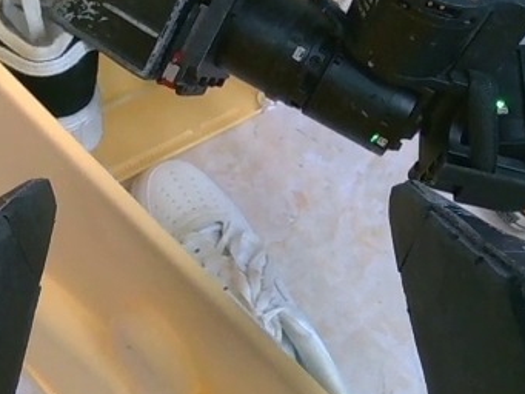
Under 70 cm from my fingertips to the off-white sneaker near (174, 191)?
[1] No
[2] Yes
[2] Yes
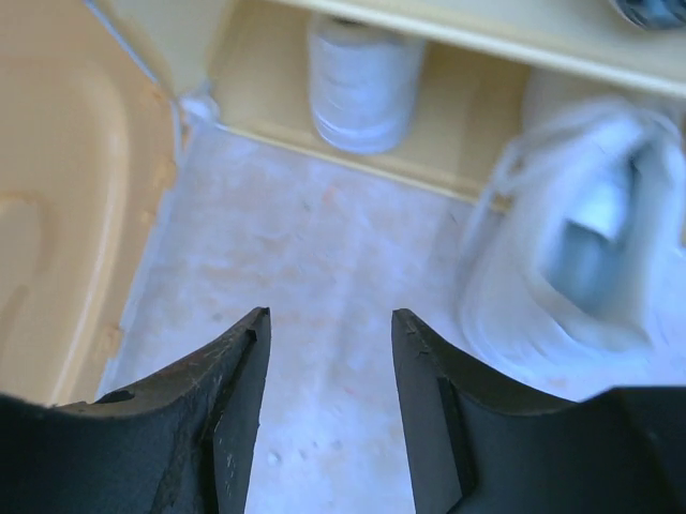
Under 6 cm from my fingertips to the off-white sneaker near (572, 268)?
[1] Yes
[2] No
[2] No
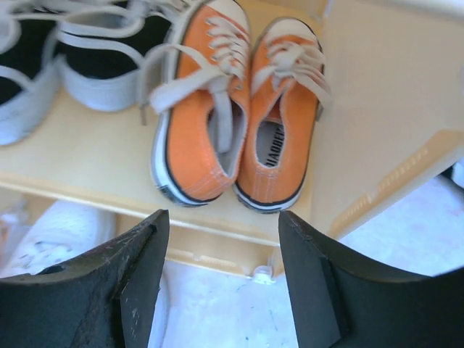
Under 50 cm from my fingertips to the off-white sneaker near (69, 228)?
[1] No
[2] Yes
[2] Yes
